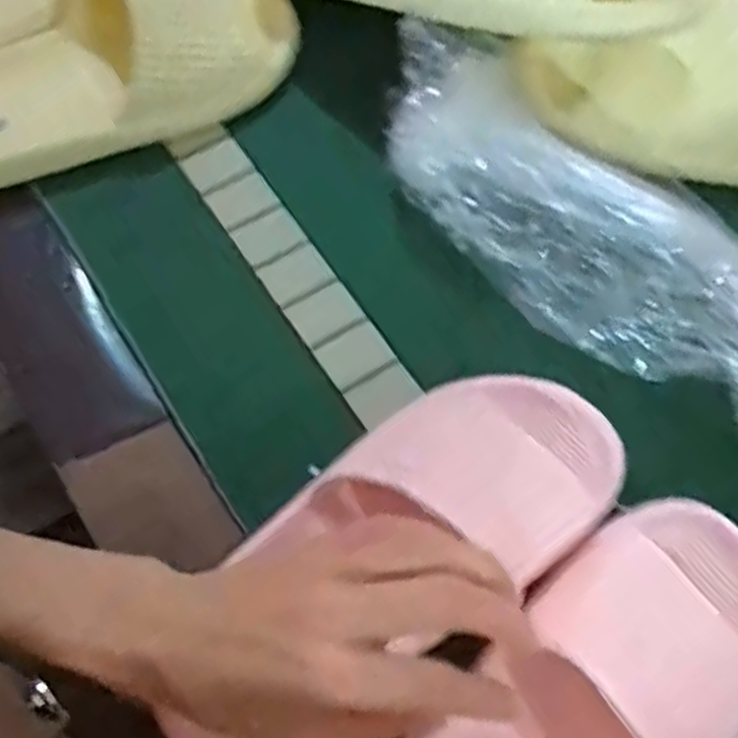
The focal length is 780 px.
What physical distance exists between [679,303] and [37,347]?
407mm

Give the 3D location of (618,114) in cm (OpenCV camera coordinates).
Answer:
(14.6, -15.1, 49.6)

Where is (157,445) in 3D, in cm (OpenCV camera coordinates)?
(-11.6, 4.2, 40.9)

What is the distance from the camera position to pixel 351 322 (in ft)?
1.468

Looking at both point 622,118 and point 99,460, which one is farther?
point 622,118

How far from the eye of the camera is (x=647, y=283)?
0.470 meters

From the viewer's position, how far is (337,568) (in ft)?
0.933

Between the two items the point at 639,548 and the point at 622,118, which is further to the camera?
the point at 622,118

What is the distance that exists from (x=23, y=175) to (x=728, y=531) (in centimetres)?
43.9

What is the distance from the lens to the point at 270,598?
277mm

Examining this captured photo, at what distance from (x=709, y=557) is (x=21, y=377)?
0.447 m

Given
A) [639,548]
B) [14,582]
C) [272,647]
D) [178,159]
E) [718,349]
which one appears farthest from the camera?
[178,159]

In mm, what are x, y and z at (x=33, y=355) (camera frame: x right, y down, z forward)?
(-239, -10, 528)

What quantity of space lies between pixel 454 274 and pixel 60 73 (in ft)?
0.897

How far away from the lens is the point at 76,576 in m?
0.305

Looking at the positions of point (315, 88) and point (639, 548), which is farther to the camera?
point (315, 88)

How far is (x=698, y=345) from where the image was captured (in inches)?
17.40

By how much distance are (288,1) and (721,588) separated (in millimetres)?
434

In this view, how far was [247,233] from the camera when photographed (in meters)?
0.471

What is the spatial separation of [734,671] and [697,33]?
371 millimetres

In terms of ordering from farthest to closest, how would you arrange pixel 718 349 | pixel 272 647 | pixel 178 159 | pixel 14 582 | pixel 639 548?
1. pixel 178 159
2. pixel 718 349
3. pixel 639 548
4. pixel 14 582
5. pixel 272 647

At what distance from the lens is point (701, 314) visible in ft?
1.449

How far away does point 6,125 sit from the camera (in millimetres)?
481
